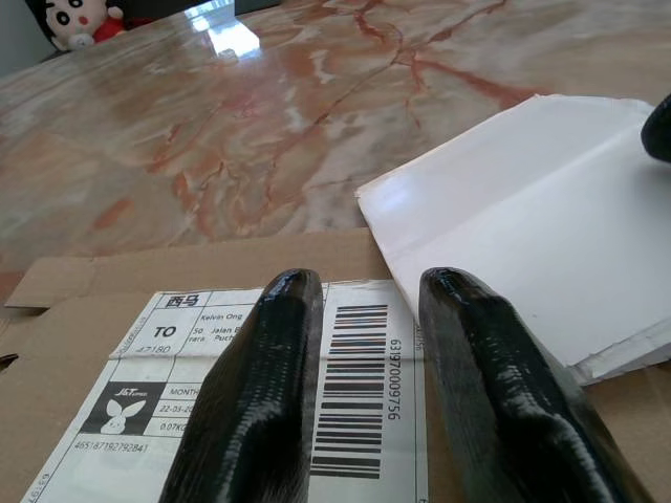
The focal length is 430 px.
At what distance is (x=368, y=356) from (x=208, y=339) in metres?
0.06

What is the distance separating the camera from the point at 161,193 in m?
0.24

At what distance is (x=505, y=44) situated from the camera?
0.28 meters

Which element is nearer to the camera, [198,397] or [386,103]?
[198,397]

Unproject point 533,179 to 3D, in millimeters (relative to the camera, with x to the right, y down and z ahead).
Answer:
(67, -25, 152)

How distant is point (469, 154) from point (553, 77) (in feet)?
0.28

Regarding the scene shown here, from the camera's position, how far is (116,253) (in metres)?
0.21

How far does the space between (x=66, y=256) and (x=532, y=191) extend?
21.6 cm

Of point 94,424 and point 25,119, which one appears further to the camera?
point 25,119

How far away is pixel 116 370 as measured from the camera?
140 mm

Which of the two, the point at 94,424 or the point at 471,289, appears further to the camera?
the point at 94,424

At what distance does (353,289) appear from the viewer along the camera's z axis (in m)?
0.14

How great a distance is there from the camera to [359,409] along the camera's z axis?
4.32 inches

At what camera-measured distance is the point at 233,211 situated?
0.21m

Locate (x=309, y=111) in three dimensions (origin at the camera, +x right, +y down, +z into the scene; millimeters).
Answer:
(-20, -88, 275)

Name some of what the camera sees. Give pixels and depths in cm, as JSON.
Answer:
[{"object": "flattened cardboard", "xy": [200, 283], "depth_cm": 16.8}]

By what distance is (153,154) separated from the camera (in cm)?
29.0
